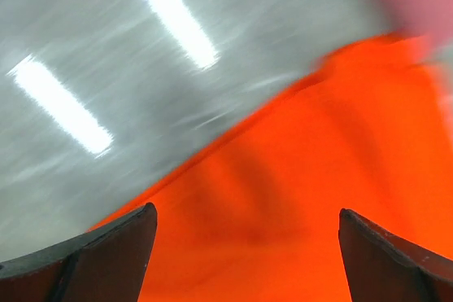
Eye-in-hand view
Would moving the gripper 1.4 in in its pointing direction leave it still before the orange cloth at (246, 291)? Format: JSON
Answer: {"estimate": false}
